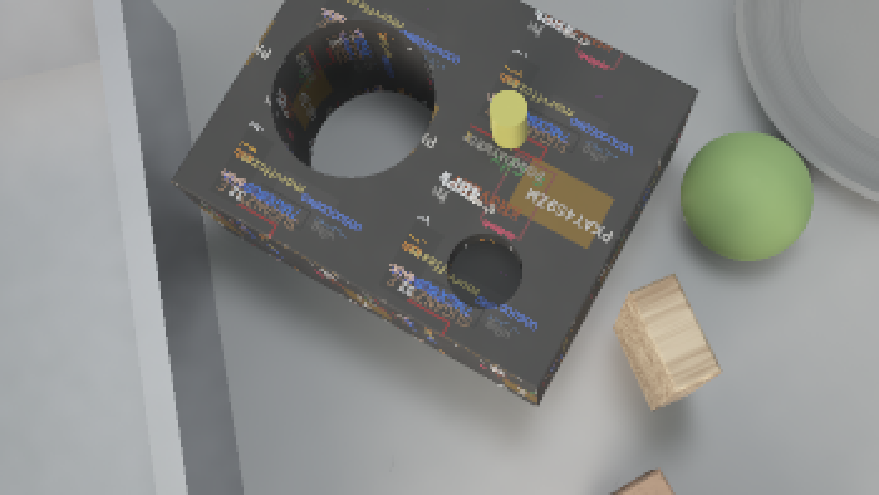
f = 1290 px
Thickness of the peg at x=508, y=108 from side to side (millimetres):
10
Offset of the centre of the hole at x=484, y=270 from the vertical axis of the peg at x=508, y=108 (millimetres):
39
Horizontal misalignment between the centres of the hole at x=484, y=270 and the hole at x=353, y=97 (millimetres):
61
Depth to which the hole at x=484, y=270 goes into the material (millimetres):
12
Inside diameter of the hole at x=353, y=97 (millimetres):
47
